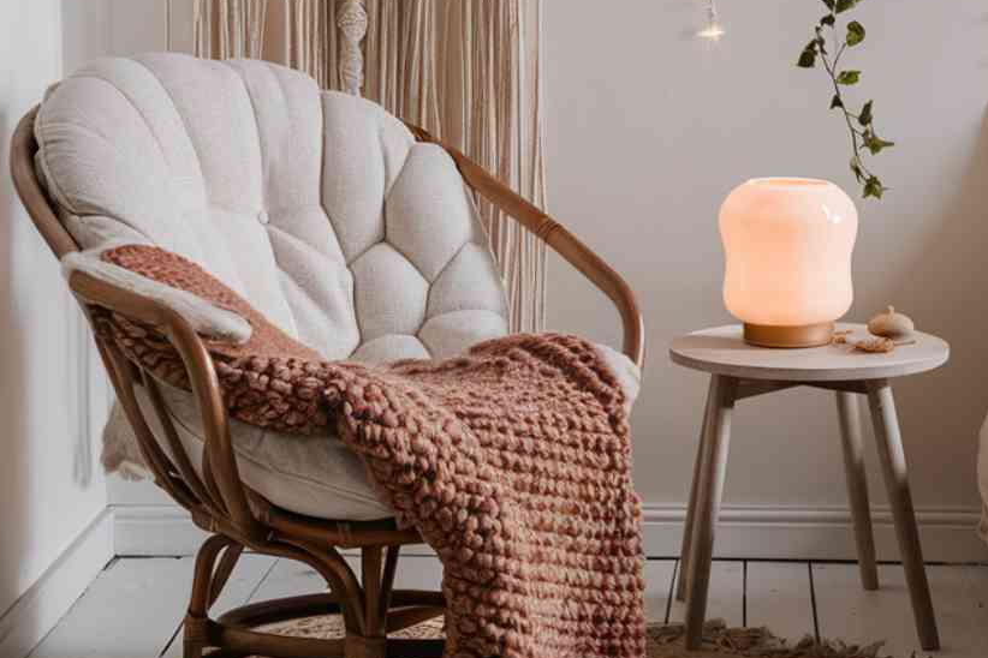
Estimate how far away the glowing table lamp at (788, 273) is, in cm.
288.5
